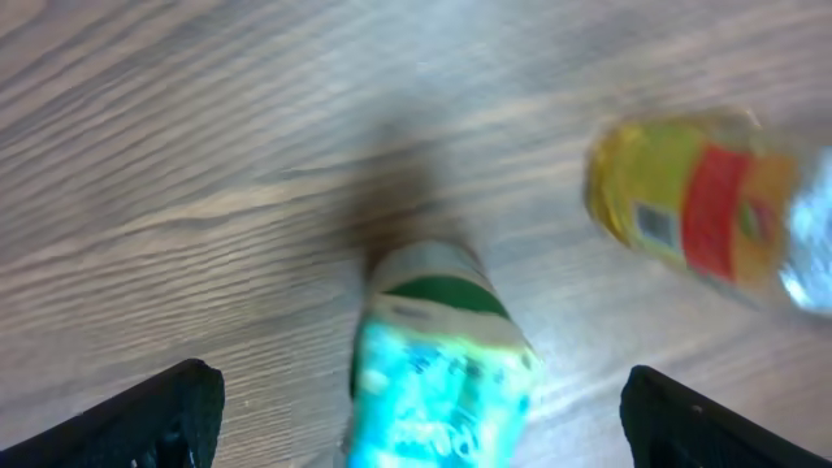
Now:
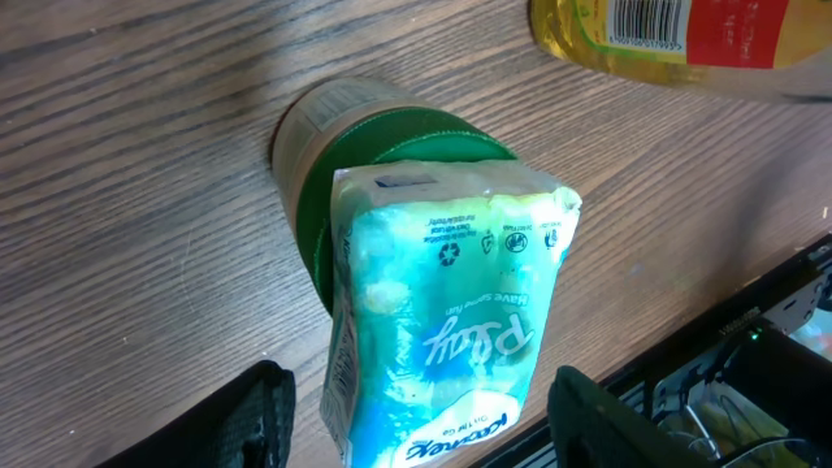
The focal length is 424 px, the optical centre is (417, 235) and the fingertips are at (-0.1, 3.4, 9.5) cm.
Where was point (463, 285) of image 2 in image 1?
[430, 390]
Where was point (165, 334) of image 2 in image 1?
[273, 406]
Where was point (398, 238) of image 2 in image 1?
[387, 345]
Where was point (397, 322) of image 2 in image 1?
[380, 402]
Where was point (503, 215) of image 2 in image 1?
[466, 350]
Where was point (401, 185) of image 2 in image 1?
[407, 314]
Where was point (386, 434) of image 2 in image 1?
out of view
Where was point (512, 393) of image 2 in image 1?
out of view
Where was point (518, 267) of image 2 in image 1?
[472, 390]
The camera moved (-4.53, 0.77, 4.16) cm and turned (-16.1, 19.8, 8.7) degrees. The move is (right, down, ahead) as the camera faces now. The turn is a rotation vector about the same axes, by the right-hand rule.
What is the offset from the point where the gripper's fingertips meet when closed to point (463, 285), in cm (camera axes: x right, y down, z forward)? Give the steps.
Match in image 1: (430, 390)
Lens distortion: small
With the camera's turn undone = (430, 390) rotated by (16.1, -19.8, -8.7) degrees = (297, 275)
Shift in x = 297 - 463 = -166 px
Pixels from centre = 297 - 417 = -120 px
Depth = (focal length · move right - pixels from centre · move ahead) / shift = (424 · (-4.53) - (-120) · 4.16) / (-166) = (-1920.72 - (-499.2)) / (-166) = -1421.52 / (-166) = 8.6 cm
Right of the camera = (x - centre x) · depth / focal length = (463 - 417) · 8.6 / 424 = 0.9 cm
Down from the camera = (y - centre y) · depth / focal length = (285 - 235) · 8.6 / 424 = 1.0 cm
Offset = (right, down, depth) - fingertips = (0.9, 1.0, 8.6) - (-0.1, 3.4, 9.5) = (1.0, -2.4, -0.9) cm
Between the fingers? no
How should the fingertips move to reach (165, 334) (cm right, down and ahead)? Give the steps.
Match in image 1: (273, 406)
Lens distortion: small
With the camera's turn undone = (273, 406) rotated by (16.1, -19.8, -8.7) degrees = (125, 329)
Shift in x = 125 - 165 = -40 px
Pixels from centre = 125 - 417 = -292 px
Depth = (focal length · move right - pixels from centre · move ahead) / shift = (424 · (-4.53) - (-292) · 4.16) / (-40) = (-1920.72 - (-1214.72)) / (-40) = -706 / (-40) = 17.6 cm
Right of the camera = (x - centre x) · depth / focal length = (165 - 417) · 17.6 / 424 = -10.5 cm
Down from the camera = (y - centre y) · depth / focal length = (334 - 235) · 17.6 / 424 = 4.1 cm
Offset = (right, down, depth) - fingertips = (-10.5, 4.1, 17.6) - (-0.1, 3.4, 9.5) = (-10.4, 0.7, 8.1) cm
Between the fingers? no
